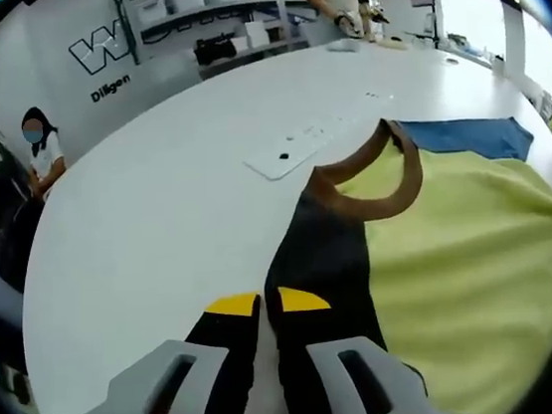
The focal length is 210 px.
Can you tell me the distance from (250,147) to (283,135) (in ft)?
0.147

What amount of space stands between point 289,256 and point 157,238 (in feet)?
0.423

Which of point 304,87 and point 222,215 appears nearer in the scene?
point 222,215

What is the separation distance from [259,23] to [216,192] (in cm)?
228.7

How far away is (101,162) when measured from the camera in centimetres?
35.5

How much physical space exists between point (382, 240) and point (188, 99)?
583 millimetres

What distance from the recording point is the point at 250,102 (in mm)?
360

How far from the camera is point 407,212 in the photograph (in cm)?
14.1

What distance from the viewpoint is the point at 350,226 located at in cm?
13.8

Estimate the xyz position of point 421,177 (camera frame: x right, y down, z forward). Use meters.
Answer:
(0.134, -0.025, 0.160)

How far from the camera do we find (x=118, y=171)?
0.293m

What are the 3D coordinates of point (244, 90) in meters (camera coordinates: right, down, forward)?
(-0.071, -0.269, 0.430)

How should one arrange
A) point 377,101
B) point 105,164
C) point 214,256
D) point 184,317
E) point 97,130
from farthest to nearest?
point 97,130 > point 105,164 > point 377,101 > point 214,256 > point 184,317

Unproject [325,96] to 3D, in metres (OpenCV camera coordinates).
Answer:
(0.089, -0.192, 0.325)

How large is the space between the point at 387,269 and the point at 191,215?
16.9cm

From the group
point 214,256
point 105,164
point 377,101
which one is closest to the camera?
point 214,256

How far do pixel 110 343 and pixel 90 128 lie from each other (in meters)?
2.275

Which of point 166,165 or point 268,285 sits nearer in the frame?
point 268,285

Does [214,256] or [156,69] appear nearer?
[214,256]

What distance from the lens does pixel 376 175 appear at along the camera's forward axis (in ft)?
0.568

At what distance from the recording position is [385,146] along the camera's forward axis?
0.192 meters

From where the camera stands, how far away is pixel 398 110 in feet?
0.846

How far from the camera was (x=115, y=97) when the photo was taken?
1.417m
